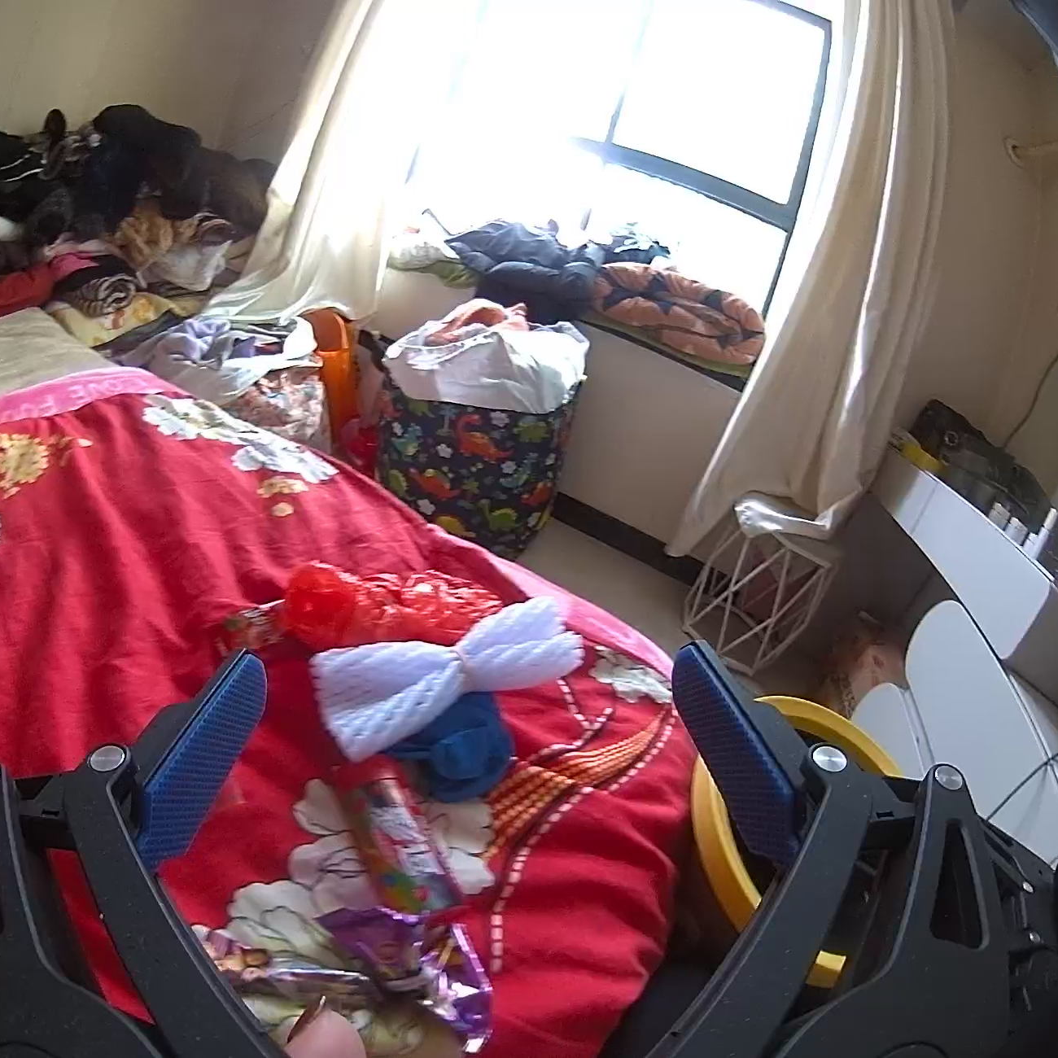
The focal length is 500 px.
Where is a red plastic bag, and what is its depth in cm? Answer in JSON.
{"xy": [330, 608], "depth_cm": 26.9}
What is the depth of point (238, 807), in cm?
19.0
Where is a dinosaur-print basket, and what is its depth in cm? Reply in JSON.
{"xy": [478, 472], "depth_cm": 123.6}
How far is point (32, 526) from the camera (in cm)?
29.6
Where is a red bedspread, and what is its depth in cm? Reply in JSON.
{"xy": [58, 567], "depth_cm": 26.7}
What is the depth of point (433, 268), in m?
1.58
